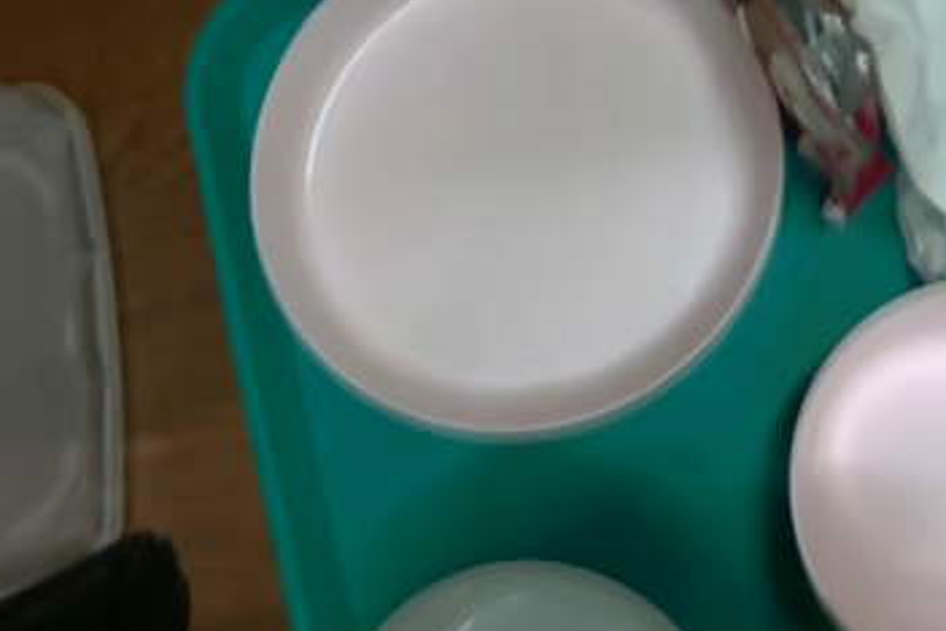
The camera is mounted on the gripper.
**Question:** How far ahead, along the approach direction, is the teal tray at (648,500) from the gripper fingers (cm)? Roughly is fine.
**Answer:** 16

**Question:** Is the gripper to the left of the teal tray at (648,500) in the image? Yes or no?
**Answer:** Yes.

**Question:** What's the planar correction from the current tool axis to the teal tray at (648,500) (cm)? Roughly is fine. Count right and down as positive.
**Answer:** [1, 13]

